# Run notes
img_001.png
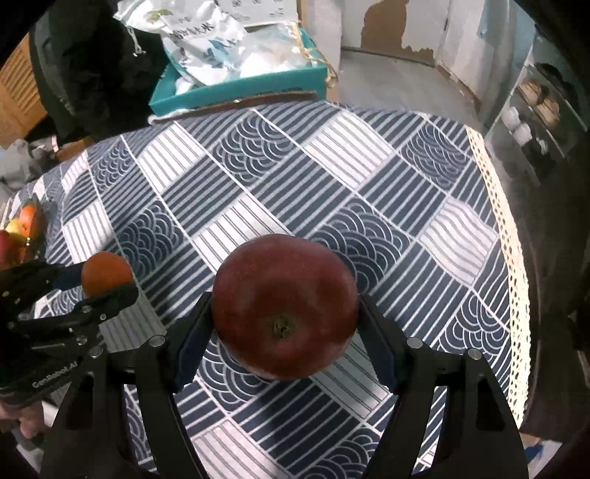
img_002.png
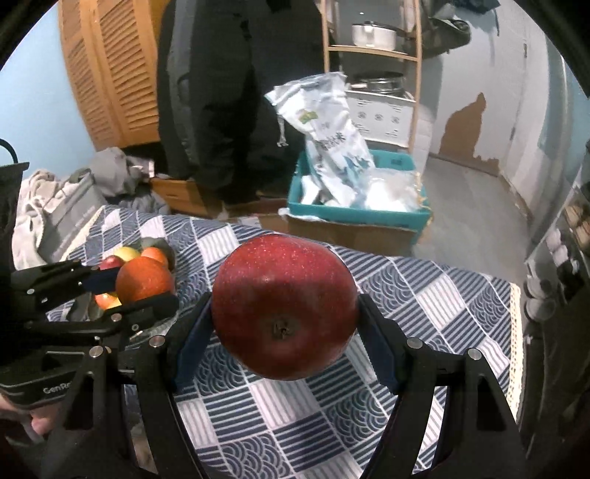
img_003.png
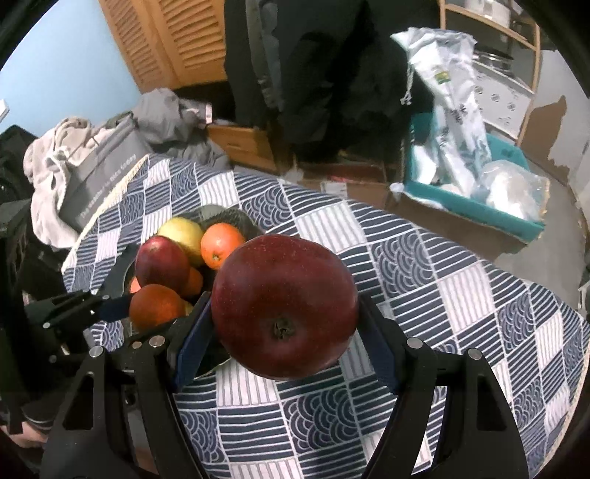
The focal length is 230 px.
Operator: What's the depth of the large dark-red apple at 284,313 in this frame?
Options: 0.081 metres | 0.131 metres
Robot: 0.081 metres
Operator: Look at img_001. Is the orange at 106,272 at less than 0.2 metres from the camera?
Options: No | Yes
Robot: Yes
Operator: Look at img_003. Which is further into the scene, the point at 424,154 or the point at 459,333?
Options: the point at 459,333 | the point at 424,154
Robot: the point at 424,154
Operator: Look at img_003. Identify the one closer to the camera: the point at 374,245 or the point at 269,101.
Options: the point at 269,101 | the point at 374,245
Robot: the point at 374,245
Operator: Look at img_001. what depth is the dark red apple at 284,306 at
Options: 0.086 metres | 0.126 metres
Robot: 0.086 metres
